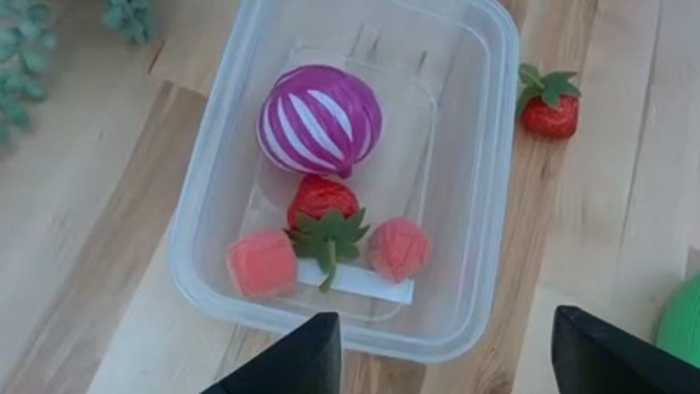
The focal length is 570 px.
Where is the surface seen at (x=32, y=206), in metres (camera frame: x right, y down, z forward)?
(-0.132, 0.004, 0.245)

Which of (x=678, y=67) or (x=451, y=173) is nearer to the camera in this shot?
(x=451, y=173)

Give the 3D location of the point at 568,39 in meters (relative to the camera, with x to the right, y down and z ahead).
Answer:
(0.133, -0.096, 0.340)

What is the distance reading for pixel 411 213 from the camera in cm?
27.9

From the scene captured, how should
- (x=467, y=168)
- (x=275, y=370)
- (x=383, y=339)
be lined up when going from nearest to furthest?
(x=275, y=370)
(x=383, y=339)
(x=467, y=168)

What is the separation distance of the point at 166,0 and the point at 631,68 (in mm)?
270

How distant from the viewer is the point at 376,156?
11.28 inches

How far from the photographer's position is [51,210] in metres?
0.25

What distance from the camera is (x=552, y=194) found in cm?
30.0

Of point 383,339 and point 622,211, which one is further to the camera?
point 622,211

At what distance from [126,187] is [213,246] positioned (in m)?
0.05

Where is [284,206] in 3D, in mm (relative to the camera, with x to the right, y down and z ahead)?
(-30, 5, 264)

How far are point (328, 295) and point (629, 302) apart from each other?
0.532 ft

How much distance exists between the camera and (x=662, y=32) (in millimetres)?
360

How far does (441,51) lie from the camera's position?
1.042 ft

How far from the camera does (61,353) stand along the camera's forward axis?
0.23 meters

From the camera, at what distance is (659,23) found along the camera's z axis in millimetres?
362

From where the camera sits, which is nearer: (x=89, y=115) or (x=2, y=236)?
(x=2, y=236)

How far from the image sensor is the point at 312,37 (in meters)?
0.30

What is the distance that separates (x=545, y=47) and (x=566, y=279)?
0.462ft

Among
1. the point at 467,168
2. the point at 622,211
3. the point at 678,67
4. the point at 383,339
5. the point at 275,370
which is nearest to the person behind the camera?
the point at 275,370

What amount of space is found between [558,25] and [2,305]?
32.3 centimetres

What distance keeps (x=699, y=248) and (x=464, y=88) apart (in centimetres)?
16.7
